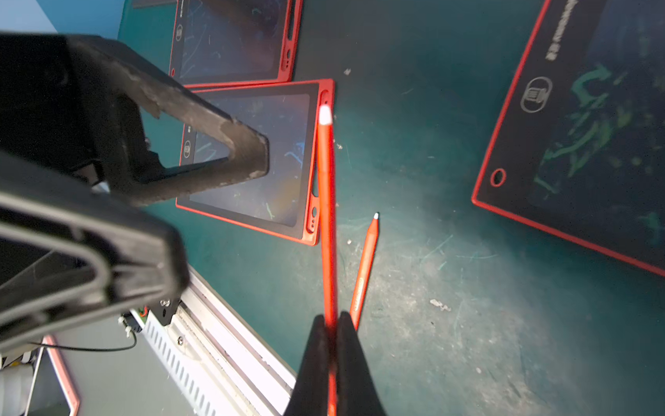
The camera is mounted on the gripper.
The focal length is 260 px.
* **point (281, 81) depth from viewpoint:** 10 in
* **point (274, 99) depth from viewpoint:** 10 in
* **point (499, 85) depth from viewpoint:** 7 in
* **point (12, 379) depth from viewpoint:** 23 in
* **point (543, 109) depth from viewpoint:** 6 in
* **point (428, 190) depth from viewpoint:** 8 in
